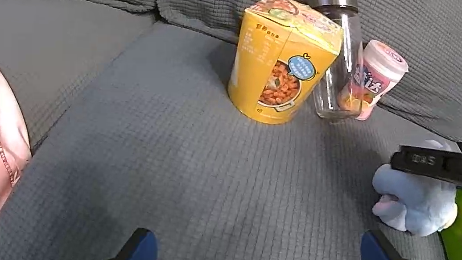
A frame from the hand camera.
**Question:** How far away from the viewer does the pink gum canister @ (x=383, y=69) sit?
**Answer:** 31.4 cm

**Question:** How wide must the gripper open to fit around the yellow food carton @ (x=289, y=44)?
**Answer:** 8.3 cm

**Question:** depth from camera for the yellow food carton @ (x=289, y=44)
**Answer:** 22.1 cm

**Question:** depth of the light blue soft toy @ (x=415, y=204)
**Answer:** 22.4 cm

